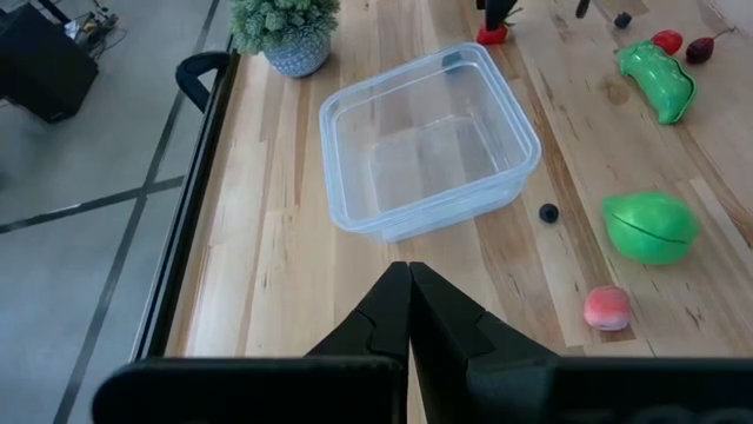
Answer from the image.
Query: If a plan requires the green ball to be left of the gripper in the camera view, is that requirement met?
Result: No.
Query: Pushing it toward the image centre, which direction does the green ball go: right or left?
Result: Left.
